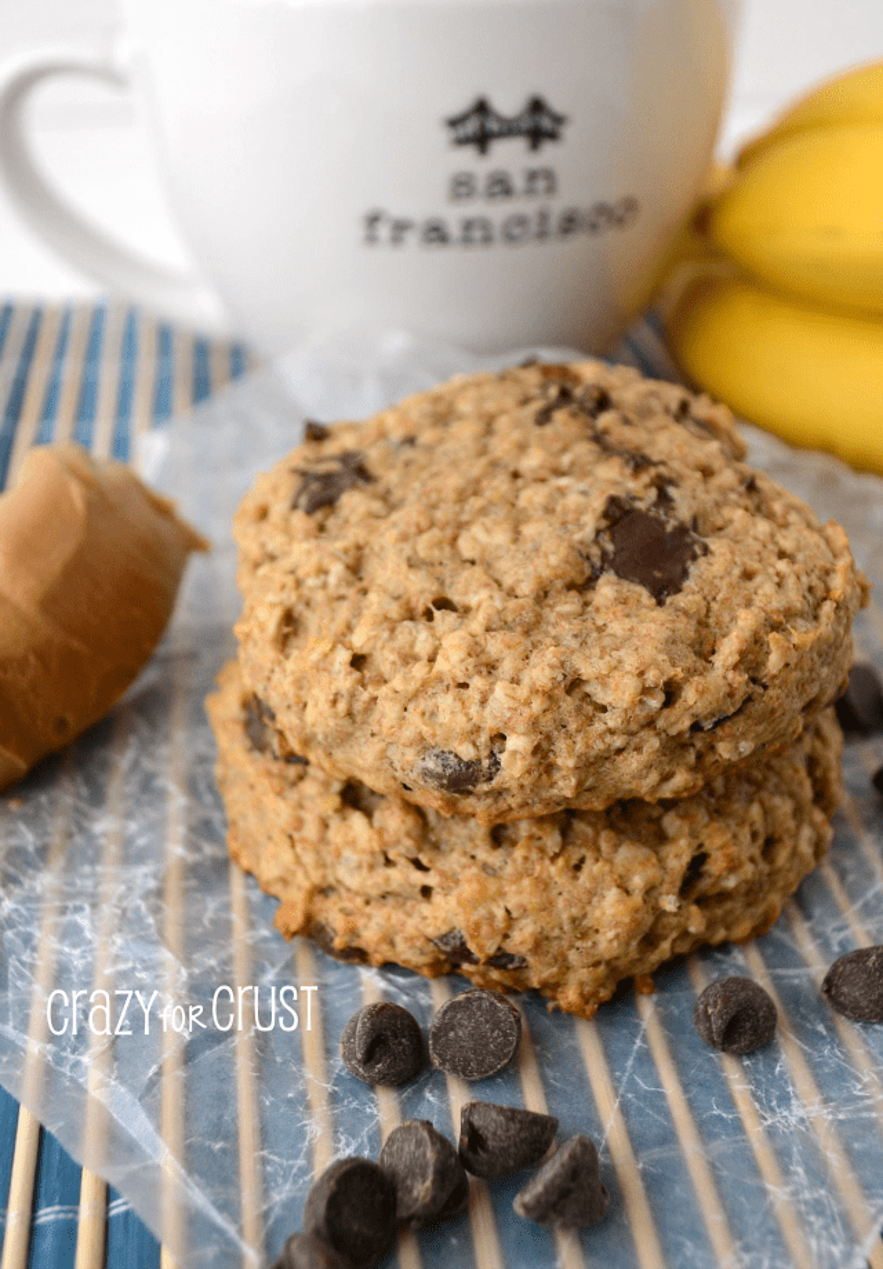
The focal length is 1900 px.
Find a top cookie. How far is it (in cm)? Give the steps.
Position in the image: (538, 593)
Edges: (246, 593), (864, 599)
Size in pixels = √((864 - 246)² + (599 - 593)²) = 618 px
Physical size ≈ 7.8 cm
Distance = focal length × physical size / size in pixels = 1900 × 7.8 / 618 = 24.0 cm
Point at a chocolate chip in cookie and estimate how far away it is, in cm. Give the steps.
Position in the image: (649, 549)
Edges: (604, 515), (686, 578)
Size in pixels = √((686 - 604)² + (578 - 515)²) = 103 px
Physical size ≈ 1.3 cm
Distance = focal length × physical size / size in pixels = 1900 × 1.3 / 103 = 24.0 cm
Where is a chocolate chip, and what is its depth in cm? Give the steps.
Position in the image: (424, 1174)
Edges: (406, 1120), (440, 1220)
Size in pixels = √((440 - 406)² + (1220 - 1120)²) = 106 px
Physical size ≈ 1.2 cm
Distance = focal length × physical size / size in pixels = 1900 × 1.2 / 106 = 21.5 cm
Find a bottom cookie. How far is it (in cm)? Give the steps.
Position in the image: (527, 866)
Edges: (229, 844), (803, 872)
Size in pixels = √((803 - 229)² + (872 - 844)²) = 575 px
Physical size ≈ 7.3 cm
Distance = focal length × physical size / size in pixels = 1900 × 7.3 / 575 = 24.1 cm
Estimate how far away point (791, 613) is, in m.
0.24
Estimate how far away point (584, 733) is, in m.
0.23
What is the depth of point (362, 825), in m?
0.24
